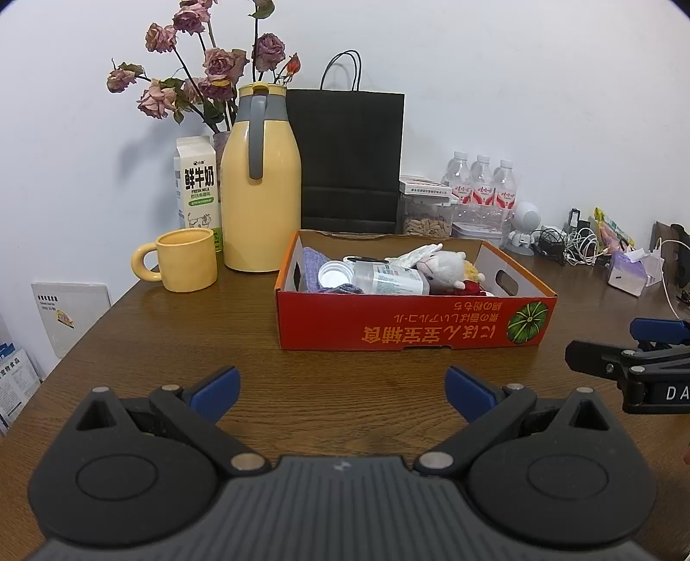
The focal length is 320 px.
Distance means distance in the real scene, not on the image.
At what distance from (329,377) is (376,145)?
1.506 feet

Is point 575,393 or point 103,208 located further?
point 103,208

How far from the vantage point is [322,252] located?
521 mm

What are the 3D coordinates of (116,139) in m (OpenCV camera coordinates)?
(-0.590, -0.387, 0.618)

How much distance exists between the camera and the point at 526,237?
2.390ft

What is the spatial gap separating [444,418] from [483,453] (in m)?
0.212

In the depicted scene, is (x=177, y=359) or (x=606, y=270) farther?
(x=606, y=270)

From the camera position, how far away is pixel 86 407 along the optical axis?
0.218 ft

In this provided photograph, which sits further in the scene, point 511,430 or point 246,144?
point 246,144

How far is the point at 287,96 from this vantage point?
1.773 feet

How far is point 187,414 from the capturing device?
0.075m

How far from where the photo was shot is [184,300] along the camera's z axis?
1.379 feet

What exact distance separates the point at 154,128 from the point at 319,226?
495 mm

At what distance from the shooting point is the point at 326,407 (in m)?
0.264

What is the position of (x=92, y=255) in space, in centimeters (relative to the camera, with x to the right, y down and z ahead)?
(-74.6, -9.7, 74.1)

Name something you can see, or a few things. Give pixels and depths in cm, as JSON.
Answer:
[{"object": "yellow thermos jug", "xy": [262, 181], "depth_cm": 45.6}, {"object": "yellow mug", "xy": [185, 259], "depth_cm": 42.3}, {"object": "milk carton", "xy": [196, 181], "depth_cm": 52.9}, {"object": "black paper bag", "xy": [349, 159], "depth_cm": 59.1}, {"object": "wooden table", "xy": [172, 345], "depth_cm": 32.5}]

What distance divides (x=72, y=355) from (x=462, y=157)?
2.646 ft

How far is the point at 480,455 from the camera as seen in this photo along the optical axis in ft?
0.200
